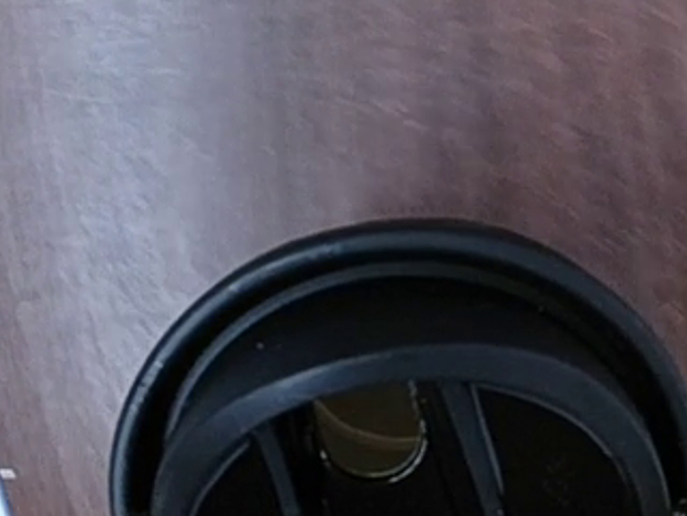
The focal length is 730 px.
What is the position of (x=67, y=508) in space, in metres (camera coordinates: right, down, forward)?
(-0.103, 0.095, 0.251)

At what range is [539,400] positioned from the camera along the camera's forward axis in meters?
0.086

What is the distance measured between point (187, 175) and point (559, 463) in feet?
0.543

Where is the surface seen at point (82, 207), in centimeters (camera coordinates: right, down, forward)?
(-8.6, -1.5, 23.0)

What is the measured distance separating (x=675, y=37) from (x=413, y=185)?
10.1 cm

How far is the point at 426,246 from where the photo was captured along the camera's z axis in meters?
0.101

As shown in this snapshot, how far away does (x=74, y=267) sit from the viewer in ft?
0.768

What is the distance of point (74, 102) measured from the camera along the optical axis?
22.4 centimetres

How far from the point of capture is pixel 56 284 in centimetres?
23.5

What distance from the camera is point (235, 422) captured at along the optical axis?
0.087 metres

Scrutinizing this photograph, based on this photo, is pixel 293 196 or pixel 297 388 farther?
pixel 293 196

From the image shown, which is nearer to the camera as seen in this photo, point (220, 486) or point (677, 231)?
point (220, 486)

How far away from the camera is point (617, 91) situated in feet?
0.717

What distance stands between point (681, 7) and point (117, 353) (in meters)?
0.222

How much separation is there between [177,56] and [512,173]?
0.369 ft

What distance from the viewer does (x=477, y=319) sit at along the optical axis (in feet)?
0.297

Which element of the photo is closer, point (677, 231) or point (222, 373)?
point (222, 373)

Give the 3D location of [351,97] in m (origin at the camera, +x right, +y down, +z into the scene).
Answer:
(0.002, -0.049, 0.222)

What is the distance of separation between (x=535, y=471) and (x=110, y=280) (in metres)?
0.176

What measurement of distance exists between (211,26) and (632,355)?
0.170m

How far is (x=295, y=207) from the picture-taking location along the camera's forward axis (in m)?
0.228
